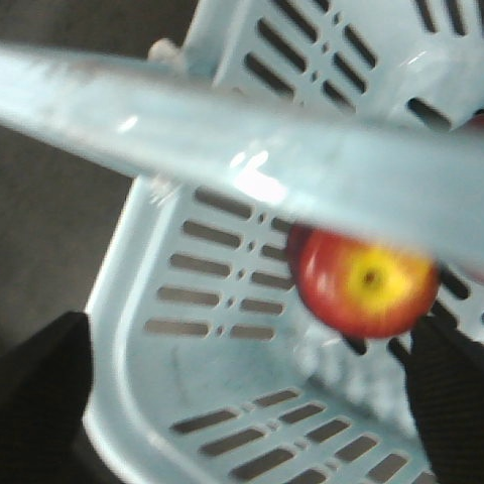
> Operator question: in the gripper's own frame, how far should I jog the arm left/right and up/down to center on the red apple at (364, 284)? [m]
Right: 0.050 m, down: 0.037 m.
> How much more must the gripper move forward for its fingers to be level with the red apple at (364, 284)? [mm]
103 mm.
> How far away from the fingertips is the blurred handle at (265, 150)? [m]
0.054 m.
